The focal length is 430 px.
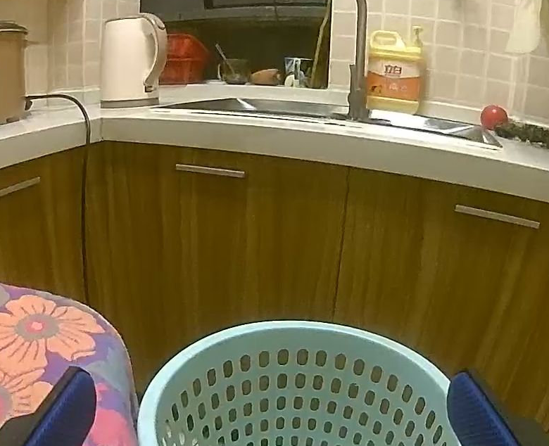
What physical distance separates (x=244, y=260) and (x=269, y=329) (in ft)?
1.271

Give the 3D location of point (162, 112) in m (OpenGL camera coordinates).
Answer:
(-0.228, 0.228, -0.851)

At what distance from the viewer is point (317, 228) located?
0.741 m

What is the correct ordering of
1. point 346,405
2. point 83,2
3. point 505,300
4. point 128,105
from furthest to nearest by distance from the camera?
point 83,2 → point 128,105 → point 505,300 → point 346,405

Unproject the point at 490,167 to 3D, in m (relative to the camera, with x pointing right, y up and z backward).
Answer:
(0.322, 0.088, -0.591)

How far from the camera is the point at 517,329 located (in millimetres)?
653

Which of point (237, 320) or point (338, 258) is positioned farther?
point (237, 320)

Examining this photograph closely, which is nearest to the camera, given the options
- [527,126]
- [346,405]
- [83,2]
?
[346,405]

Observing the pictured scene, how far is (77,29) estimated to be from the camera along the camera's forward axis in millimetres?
1190

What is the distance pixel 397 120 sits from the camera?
1.026 metres

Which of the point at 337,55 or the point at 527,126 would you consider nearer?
the point at 527,126

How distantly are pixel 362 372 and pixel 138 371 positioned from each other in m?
0.800

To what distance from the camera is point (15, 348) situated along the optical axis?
0.283m

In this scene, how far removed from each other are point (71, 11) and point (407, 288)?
1.278 metres

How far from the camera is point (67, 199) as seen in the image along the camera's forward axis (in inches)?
31.21

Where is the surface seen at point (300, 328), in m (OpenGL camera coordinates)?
(0.027, -0.109, -0.439)

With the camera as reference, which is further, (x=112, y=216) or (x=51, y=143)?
(x=112, y=216)

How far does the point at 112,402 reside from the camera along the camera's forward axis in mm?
249

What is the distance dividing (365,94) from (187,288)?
0.635 m

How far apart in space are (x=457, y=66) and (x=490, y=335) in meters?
0.749

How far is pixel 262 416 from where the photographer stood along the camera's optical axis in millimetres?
452

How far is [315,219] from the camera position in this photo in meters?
0.737

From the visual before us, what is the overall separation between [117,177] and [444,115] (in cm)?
85.2
